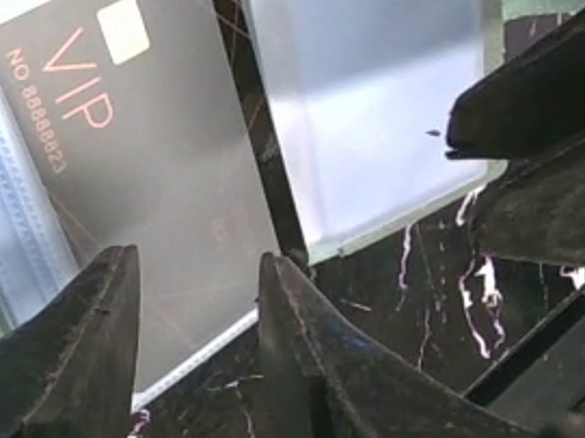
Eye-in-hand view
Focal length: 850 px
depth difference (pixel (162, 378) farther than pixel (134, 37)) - 2.7 cm
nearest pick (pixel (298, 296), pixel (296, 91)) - pixel (298, 296)
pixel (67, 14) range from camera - 15.1 cm
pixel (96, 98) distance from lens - 15.8 cm
